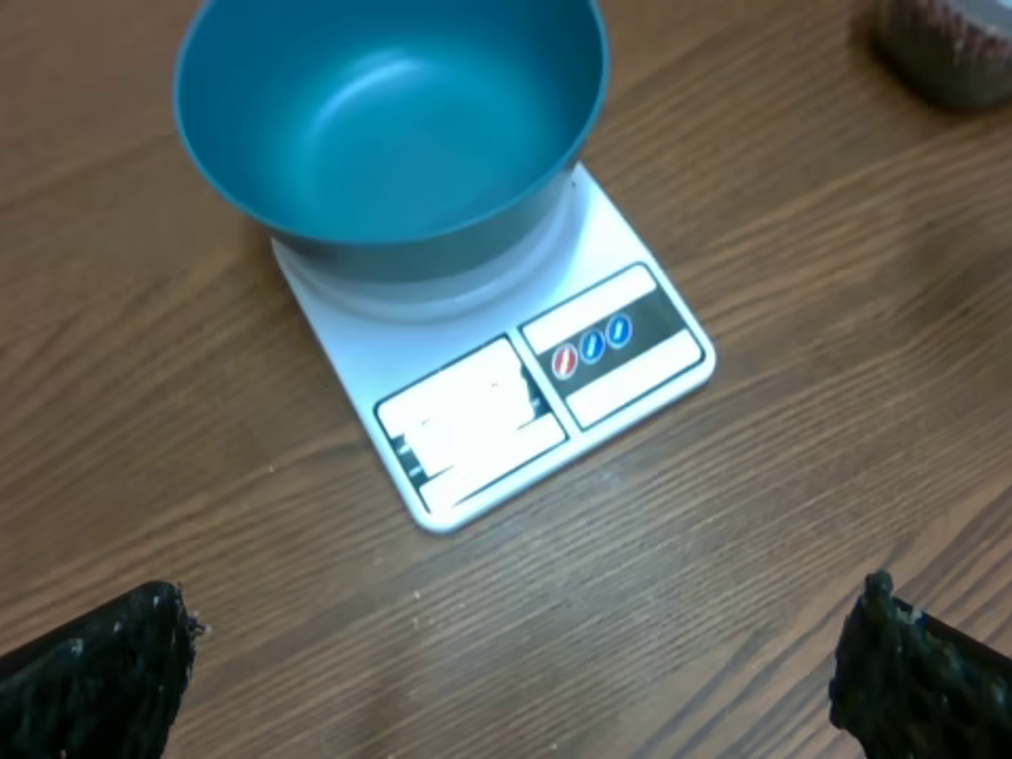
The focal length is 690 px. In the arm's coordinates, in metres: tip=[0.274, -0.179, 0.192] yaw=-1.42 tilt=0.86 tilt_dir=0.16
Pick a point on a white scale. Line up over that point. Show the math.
White scale: pixel (502, 361)
Spot straight below the gripper: (529, 658)
Offset right in the picture: about -0.012 m
Offset up in the picture: about 0.121 m
Picture right, in the arm's axes = (cos(yaw), sin(yaw)) = (cos(-1.42), sin(-1.42)) = (0.150, -0.989)
Picture up, in the arm's axes = (-sin(yaw), cos(yaw)) = (0.989, 0.150)
Move = offset right * picture right + offset up * picture up = -0.012 * (0.150, -0.989) + 0.121 * (0.989, 0.150) = (0.118, 0.030) m
New position = tip + move = (0.274, -0.179) + (0.118, 0.030) = (0.392, -0.149) m
Distance to move = sqrt(0.118^2 + 0.030^2) = 0.122 m
Lined up before the move (within 0.02 m)? 0.122 >= 0.02, so no
